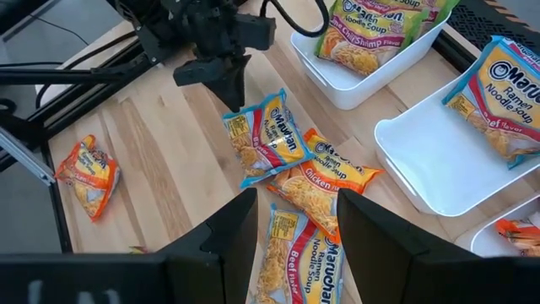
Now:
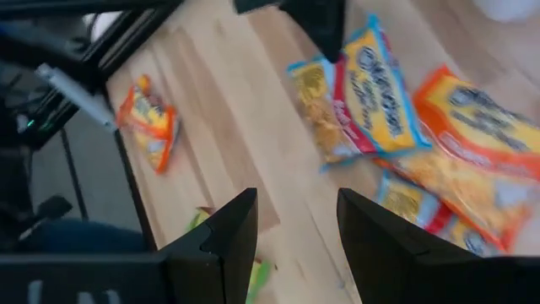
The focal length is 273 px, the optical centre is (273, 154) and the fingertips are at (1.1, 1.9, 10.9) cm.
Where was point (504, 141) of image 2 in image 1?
[336, 173]
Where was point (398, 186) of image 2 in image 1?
[281, 213]
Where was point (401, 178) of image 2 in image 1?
[283, 200]
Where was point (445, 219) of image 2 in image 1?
[313, 229]
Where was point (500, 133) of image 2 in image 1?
[336, 169]
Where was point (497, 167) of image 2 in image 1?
[331, 188]
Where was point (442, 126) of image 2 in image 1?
[308, 164]
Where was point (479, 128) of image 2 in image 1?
[326, 166]
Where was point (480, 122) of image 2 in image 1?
[327, 163]
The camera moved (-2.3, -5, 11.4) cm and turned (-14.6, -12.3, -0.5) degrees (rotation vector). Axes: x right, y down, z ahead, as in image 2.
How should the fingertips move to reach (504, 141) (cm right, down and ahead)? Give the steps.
In image 1: (336, 173)
Lens distortion: small
With the camera's turn undone = (336, 173) rotated by (14.6, 12.3, 0.5) degrees = (404, 102)
Disparity in x = 404 - 504 = -100 px
Pixels from centre = 404 - 273 = 131 px
Depth = (focal length · move right - pixels from centre · move ahead) / disparity = (273 · (-2.3) - 131 · 11.4) / (-100) = (-627.9 - 1493.4) / (-100) = -2121.3 / (-100) = 21.2 cm
Right of the camera ≈ 18.1 cm
Down from the camera ≈ -1.0 cm
Offset = (right, down, depth) - fingertips = (18.1, -1.0, 21.2) - (1.1, 1.9, 10.9) = (17.0, -2.9, 10.3) cm
Between the fingers? no
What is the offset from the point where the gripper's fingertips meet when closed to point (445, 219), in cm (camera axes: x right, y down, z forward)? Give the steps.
In image 1: (313, 229)
Lens distortion: small
With the camera's turn undone = (313, 229) rotated by (14.6, 12.3, 0.5) degrees = (373, 160)
Disparity in x = 373 - 445 = -72 px
Pixels from centre = 373 - 273 = 100 px
Depth = (focal length · move right - pixels from centre · move ahead) / disparity = (273 · (-2.3) - 100 · 11.4) / (-72) = (-627.9 - 1140) / (-72) = -1767.9 / (-72) = 24.6 cm
Right of the camera ≈ 15.7 cm
Down from the camera ≈ 5.9 cm
Offset = (right, down, depth) - fingertips = (15.7, 5.9, 24.6) - (1.1, 1.9, 10.9) = (14.6, 4.0, 13.7) cm
Between the fingers? no
